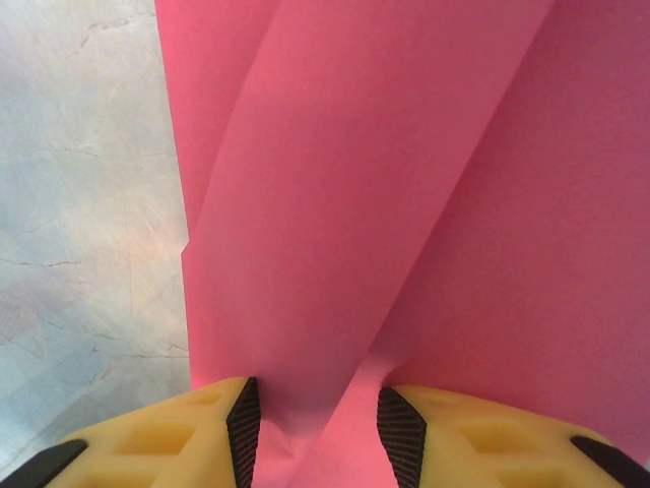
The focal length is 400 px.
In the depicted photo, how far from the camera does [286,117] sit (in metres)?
0.071

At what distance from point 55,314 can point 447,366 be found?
0.422 ft

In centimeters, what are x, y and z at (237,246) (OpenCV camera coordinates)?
(-1.8, 0.0, 8.6)

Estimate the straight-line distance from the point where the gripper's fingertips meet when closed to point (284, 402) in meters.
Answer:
0.012

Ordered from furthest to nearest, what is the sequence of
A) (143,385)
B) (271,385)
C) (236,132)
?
(143,385)
(271,385)
(236,132)

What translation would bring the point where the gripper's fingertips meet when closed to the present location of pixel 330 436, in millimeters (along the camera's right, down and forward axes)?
(1, 12, 6)

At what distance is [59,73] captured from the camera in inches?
3.60

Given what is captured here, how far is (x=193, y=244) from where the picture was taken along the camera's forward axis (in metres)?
0.093

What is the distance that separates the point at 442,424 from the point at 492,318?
0.067ft

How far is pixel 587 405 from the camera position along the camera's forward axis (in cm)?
7.1

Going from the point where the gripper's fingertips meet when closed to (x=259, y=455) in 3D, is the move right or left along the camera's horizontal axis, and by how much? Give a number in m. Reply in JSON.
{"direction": "left", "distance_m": 0.019}

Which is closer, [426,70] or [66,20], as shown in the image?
[426,70]

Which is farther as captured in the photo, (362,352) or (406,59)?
(362,352)

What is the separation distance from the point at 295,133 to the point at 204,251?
0.120 feet

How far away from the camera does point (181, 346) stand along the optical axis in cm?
11.3

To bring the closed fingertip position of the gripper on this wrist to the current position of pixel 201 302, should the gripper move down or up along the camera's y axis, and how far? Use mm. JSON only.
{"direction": "up", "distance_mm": 21}

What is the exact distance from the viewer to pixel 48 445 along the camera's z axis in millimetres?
184

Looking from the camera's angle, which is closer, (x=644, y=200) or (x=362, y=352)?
(x=644, y=200)

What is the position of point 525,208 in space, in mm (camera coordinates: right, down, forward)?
(32, -6, 63)

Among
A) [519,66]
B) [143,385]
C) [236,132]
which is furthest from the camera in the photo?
[143,385]

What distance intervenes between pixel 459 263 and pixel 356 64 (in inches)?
1.48

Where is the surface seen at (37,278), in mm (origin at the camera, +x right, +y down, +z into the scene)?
(-93, 11, 130)

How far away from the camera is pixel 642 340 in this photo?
63mm

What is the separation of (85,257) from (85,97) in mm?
47

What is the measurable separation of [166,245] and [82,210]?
2.9 cm

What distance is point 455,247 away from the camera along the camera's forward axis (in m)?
0.069

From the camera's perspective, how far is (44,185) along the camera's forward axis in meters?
0.110
